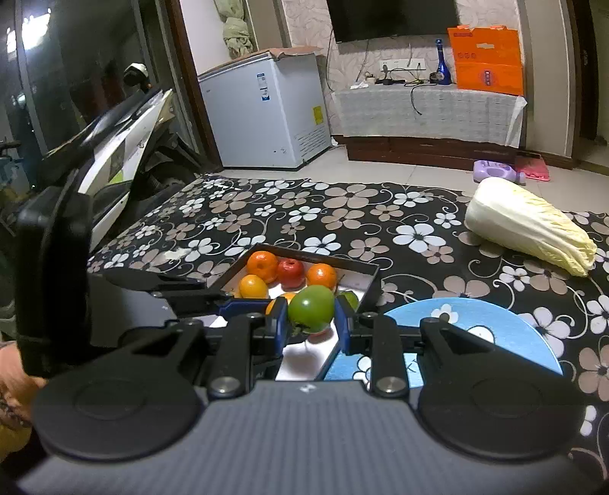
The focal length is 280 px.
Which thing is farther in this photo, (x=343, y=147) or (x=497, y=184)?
(x=343, y=147)

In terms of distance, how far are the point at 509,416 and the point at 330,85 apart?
2.423m

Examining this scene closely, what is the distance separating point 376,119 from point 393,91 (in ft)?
0.759

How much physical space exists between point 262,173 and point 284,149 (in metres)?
0.264

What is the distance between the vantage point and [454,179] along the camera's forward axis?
57.93 inches

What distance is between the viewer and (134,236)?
59.3cm

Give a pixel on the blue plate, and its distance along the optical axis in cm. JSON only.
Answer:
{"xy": [494, 324], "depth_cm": 21.5}

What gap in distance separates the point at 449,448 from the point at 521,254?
37.8cm

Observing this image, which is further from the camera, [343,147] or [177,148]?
[343,147]

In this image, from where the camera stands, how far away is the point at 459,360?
0.191 ft

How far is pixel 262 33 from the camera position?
79.61 inches

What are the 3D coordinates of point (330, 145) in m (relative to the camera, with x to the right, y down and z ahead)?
(0.185, -0.752, 2.321)

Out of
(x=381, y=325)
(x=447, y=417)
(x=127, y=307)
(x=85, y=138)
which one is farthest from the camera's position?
(x=85, y=138)

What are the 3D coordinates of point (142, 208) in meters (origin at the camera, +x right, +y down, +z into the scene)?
(-0.756, -0.117, 1.123)

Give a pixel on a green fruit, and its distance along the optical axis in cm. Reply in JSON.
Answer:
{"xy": [311, 308], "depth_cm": 13.7}

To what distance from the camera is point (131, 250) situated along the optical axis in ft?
1.752

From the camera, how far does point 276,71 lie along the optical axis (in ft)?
5.271

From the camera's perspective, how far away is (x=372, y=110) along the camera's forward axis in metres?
1.654

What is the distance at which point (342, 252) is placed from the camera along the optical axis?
398 mm

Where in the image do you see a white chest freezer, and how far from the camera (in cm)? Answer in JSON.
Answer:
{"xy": [267, 114], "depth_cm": 183.5}

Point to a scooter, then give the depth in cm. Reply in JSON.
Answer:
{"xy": [114, 160], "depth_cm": 95.1}
